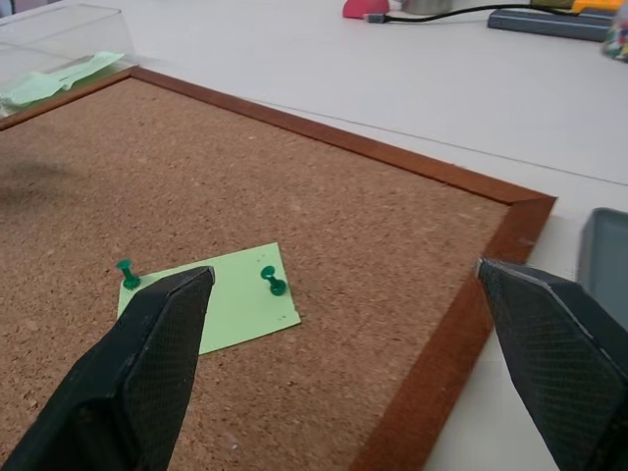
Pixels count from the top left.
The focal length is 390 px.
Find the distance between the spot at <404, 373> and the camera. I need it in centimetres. 14.1 cm
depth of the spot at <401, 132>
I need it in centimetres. 28.4 cm
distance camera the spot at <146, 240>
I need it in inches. 7.9 in
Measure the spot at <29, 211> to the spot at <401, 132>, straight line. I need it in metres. 0.247 m
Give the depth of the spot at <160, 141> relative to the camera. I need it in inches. 10.8 in
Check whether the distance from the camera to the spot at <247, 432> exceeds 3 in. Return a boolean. True
